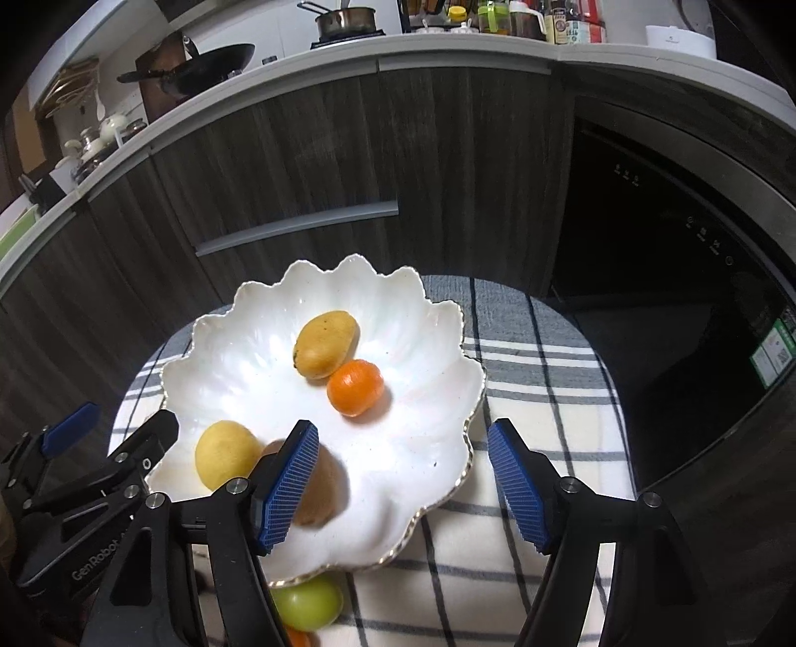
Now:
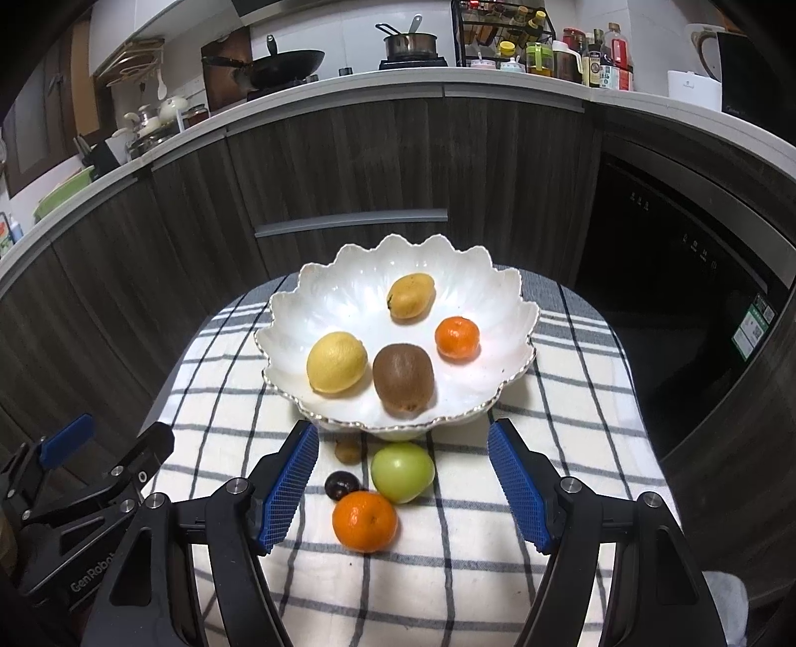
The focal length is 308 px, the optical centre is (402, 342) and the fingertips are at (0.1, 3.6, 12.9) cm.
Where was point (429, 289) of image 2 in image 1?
[347, 334]
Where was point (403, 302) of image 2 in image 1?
[311, 361]
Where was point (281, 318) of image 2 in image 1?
[174, 394]
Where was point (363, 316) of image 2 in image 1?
[271, 375]
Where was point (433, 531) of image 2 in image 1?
out of view
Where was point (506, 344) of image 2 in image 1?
[446, 410]
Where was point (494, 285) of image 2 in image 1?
[428, 323]
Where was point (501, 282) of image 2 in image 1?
[437, 319]
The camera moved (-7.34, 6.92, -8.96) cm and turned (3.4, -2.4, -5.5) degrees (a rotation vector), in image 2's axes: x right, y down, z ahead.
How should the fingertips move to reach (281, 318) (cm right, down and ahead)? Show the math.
Match in image 1: (174, 394)
Lens distortion: too large to triangulate
Estimated depth ~ 32.6 cm
Right of the camera ~ -13.7 cm
Down from the camera ~ -2.7 cm
Offset = (right, down, depth) - fingertips = (-13.7, -2.7, 32.6) - (0.1, 3.6, 12.9) = (-13.8, -6.3, 19.7) cm
If I closed now, would that point be between the fingertips? no
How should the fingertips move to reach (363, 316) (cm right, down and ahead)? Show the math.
Match in image 1: (271, 375)
Lens distortion: too large to triangulate
Estimated depth ~ 38.4 cm
Right of the camera = (x - centre x) * depth / focal length = (363 - 402) * 38.4 / 308 = -4.9 cm
Down from the camera = (y - centre y) * depth / focal length = (316 - 342) * 38.4 / 308 = -3.2 cm
Offset = (right, down, depth) - fingertips = (-4.9, -3.2, 38.4) - (0.1, 3.6, 12.9) = (-5.0, -6.8, 25.5) cm
If I closed now, would that point be between the fingertips? no
